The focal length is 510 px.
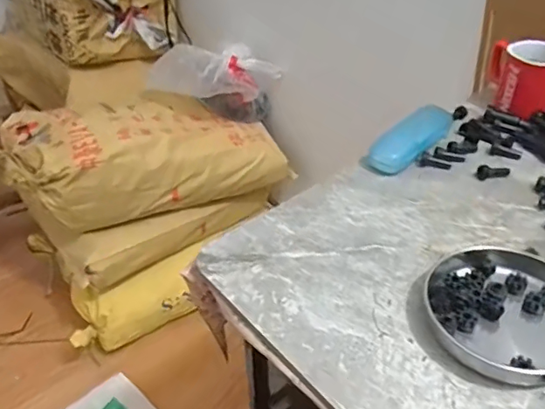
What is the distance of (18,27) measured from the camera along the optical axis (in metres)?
1.897

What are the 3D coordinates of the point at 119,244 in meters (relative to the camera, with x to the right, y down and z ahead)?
(-0.376, 0.098, 1.246)

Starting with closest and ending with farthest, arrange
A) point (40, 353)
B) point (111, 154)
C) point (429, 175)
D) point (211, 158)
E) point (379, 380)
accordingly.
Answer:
point (379, 380) → point (429, 175) → point (111, 154) → point (211, 158) → point (40, 353)

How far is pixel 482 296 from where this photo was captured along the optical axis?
18.70 inches

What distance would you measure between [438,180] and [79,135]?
81.4 cm

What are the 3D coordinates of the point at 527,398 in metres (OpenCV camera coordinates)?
(0.204, 0.155, 0.411)

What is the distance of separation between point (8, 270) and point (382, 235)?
4.709ft

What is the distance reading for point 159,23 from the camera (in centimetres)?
154.8

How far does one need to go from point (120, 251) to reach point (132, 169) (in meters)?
0.212

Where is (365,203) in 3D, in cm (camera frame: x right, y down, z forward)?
(11.0, -0.2, 60.5)

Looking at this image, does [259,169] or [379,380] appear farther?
[259,169]

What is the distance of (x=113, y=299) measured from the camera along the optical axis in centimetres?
127.4

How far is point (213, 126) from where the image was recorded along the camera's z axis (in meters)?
1.369

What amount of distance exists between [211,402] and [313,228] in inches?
32.50

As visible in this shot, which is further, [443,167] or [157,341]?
[157,341]

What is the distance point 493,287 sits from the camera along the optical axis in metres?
0.495

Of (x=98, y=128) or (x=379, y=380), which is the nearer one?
(x=379, y=380)

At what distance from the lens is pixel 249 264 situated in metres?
0.530

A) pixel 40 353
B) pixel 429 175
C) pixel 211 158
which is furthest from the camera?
pixel 40 353

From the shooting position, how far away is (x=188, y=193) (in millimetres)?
1261

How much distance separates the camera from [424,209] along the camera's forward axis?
596 mm

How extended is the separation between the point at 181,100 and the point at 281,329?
0.974m

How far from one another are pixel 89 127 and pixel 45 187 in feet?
0.549
